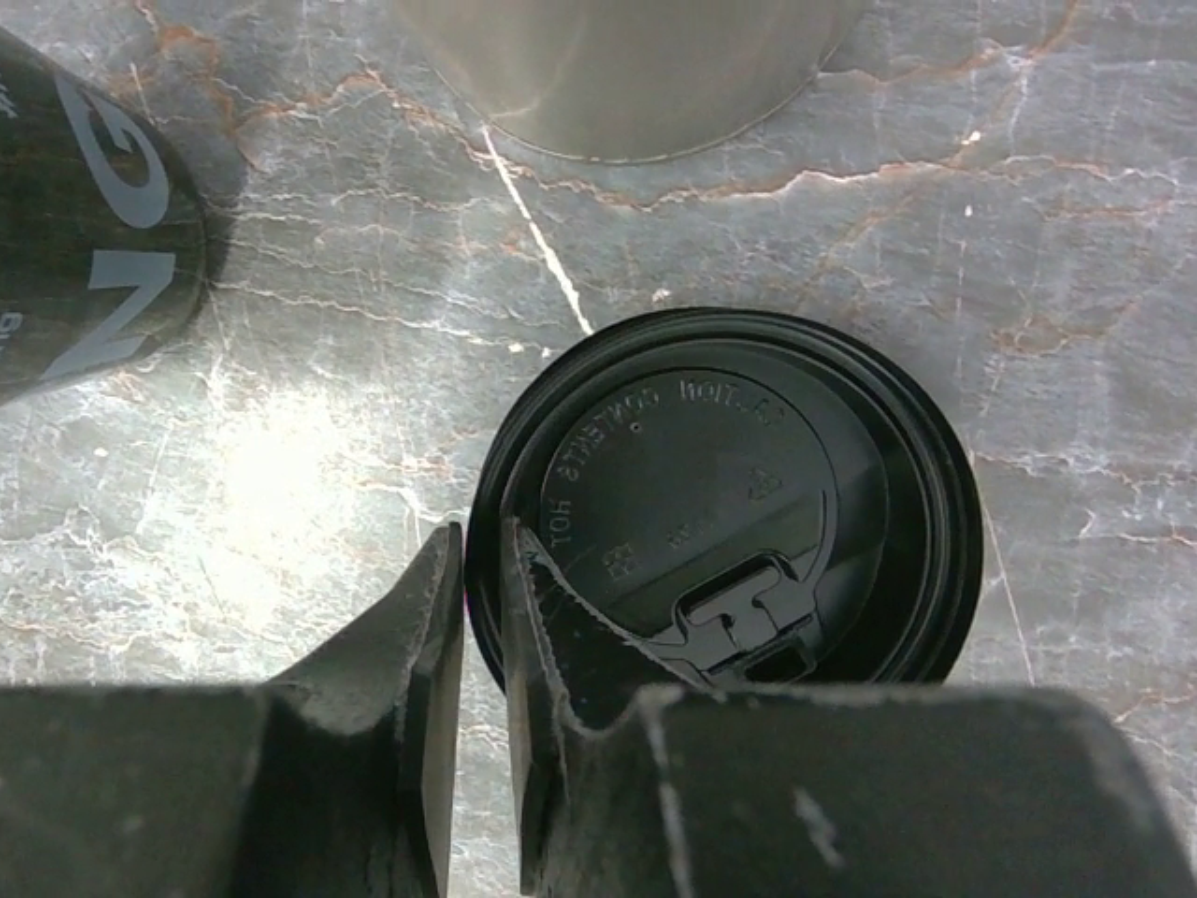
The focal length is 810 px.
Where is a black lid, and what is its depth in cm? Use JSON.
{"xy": [728, 468], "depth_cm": 16.4}
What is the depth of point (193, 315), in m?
0.203
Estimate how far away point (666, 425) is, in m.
0.164
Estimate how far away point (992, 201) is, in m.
0.165
